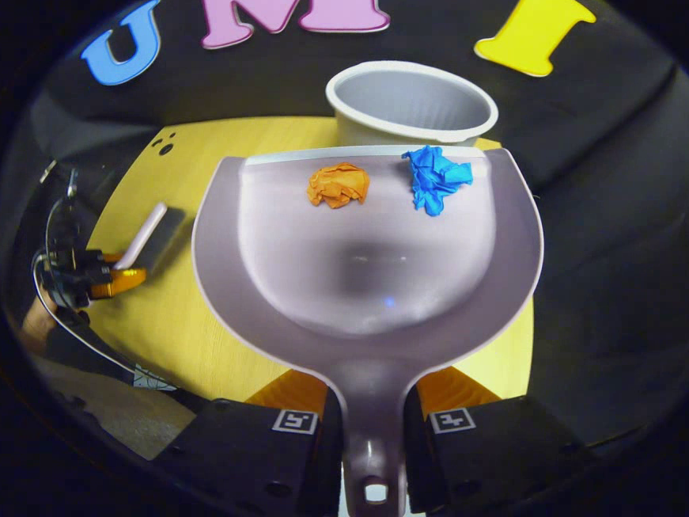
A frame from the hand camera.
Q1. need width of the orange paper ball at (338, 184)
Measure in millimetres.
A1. 45

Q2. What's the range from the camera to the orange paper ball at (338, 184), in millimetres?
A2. 163

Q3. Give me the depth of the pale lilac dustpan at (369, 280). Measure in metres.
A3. 0.160

